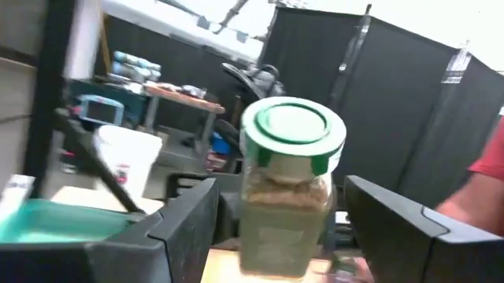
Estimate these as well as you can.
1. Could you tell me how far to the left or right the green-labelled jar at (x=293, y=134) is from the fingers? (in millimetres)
right by 7
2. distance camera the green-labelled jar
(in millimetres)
116
